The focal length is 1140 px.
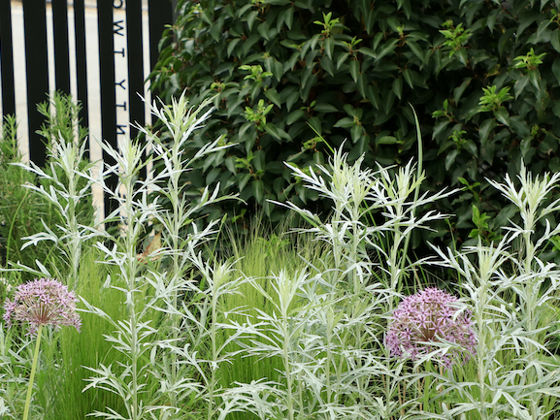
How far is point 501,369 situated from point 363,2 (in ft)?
5.67

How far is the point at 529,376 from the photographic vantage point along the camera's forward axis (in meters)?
2.74

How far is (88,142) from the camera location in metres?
5.28

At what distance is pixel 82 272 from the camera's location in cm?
343

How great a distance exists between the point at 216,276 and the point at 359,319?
36 cm

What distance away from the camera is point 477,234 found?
3.70 m

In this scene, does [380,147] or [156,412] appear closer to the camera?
[156,412]

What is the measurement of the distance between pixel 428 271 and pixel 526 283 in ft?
5.65

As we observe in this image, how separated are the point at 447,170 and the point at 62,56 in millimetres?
2654

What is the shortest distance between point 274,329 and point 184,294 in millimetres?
825

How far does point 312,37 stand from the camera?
13.7 ft

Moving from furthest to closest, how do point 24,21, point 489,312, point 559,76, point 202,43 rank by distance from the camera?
point 24,21 → point 202,43 → point 559,76 → point 489,312

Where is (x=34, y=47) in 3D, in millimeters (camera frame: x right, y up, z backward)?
(-1274, 843, -5924)

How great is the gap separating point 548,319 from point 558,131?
43.3 inches

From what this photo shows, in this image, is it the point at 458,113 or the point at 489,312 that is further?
the point at 458,113

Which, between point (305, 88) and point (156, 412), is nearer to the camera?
point (156, 412)

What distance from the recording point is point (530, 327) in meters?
2.47

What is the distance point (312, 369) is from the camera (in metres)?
2.54

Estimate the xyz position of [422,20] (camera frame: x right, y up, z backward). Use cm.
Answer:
(50, 66, -412)

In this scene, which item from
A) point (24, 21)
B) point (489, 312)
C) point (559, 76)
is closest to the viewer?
point (489, 312)

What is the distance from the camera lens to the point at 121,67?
404 inches

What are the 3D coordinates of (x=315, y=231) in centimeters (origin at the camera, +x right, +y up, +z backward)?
(10, -6, -316)

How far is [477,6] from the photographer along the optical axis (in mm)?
3960
